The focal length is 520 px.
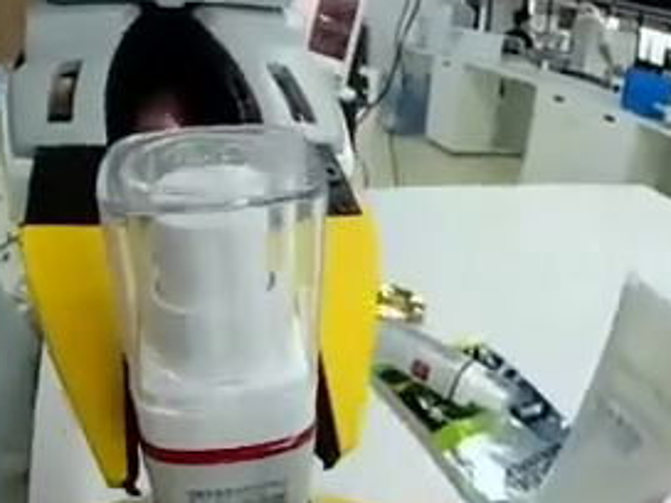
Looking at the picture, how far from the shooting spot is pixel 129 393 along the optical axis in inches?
3.29

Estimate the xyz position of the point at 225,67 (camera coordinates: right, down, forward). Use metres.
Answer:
(-0.029, -0.052, 0.137)

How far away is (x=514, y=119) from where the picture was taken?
3824mm

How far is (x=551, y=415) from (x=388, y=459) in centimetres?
14.1

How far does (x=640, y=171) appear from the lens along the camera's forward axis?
92.18 inches

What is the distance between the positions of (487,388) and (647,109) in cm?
264.3

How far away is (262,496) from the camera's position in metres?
0.075

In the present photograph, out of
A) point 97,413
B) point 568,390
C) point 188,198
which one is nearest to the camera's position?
point 188,198

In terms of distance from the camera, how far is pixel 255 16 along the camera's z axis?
0.150 m

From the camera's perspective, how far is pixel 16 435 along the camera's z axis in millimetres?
295

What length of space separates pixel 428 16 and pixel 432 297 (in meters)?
3.996

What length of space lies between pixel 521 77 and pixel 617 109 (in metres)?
0.776

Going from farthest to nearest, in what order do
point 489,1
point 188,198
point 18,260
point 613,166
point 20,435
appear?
point 489,1 → point 613,166 → point 18,260 → point 20,435 → point 188,198

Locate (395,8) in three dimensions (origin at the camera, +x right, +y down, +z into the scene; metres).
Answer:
(0.598, -2.111, 4.213)

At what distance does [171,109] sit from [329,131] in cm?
5.8

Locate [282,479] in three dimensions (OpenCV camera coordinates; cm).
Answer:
(-0.7, 3.5, 7.5)

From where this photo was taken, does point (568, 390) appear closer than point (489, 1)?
Yes

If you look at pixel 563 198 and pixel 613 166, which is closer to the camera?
pixel 563 198

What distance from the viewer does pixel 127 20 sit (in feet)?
0.427

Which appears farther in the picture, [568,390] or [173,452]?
[568,390]

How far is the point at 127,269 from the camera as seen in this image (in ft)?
0.196

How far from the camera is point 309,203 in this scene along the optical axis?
0.210ft
